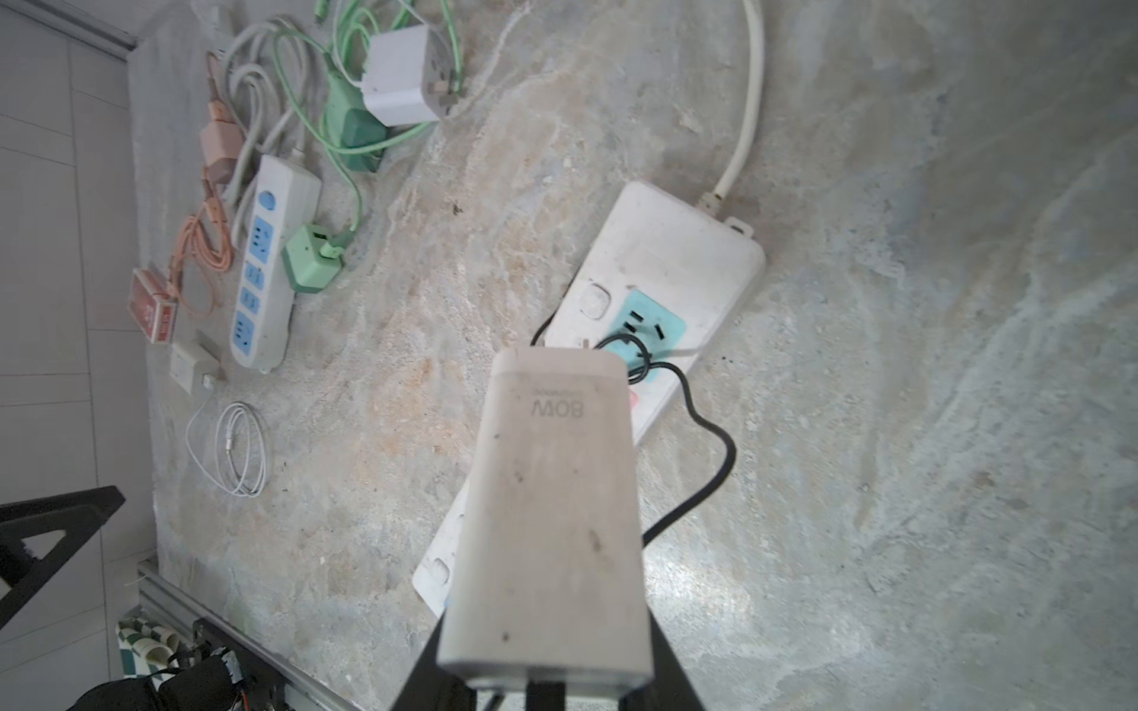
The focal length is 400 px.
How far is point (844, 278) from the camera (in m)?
0.20
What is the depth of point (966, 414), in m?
0.18
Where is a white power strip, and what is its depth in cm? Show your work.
Pixel: (286, 196)
Edges: (247, 367), (293, 163)
Size in the image = √((293 - 247)² + (367 - 163)²) = 209 px
Actual size ≈ 19.2 cm
Depth = focal length · actual size / size in the image = 400 · 19.2 / 209 = 36.7 cm
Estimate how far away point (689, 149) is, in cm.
22.6
